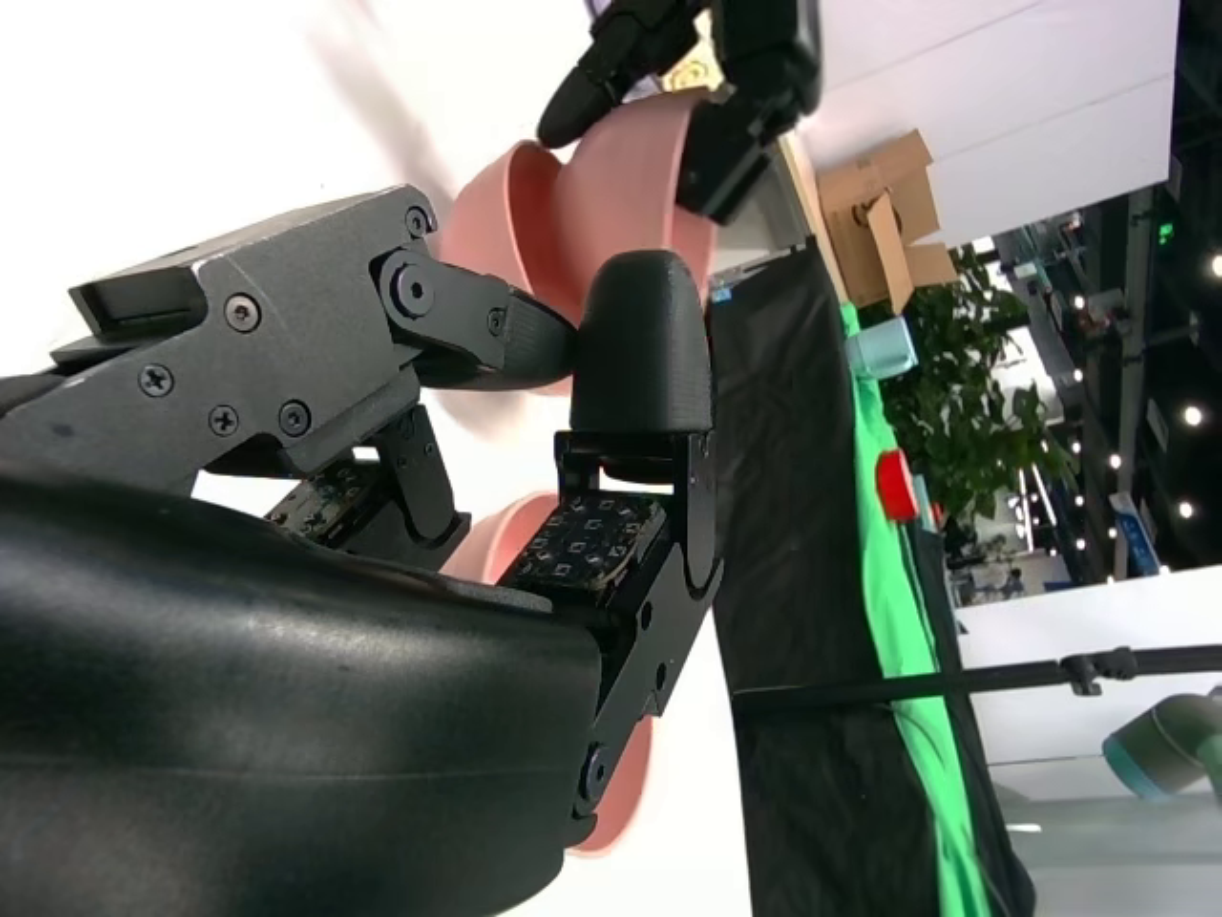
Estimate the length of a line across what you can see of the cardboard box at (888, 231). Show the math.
Physical size ~ 44.3 cm
Edge pixels: (868, 153), (907, 301)
Size in pixels = sqrt((907 - 868)**2 + (301 - 153)**2) = 153 px
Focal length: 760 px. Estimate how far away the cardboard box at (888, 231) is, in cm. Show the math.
Distance from the camera = focal length * physical size / size in pixels = 760 * 44.3 / 153 = 220.1 cm
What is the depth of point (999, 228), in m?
2.420
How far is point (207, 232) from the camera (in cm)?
23.9
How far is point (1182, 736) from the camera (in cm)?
110.0
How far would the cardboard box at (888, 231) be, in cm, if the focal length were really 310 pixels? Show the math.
Distance from the camera = focal length * physical size / size in pixels = 310 * 44.3 / 153 = 89.8 cm
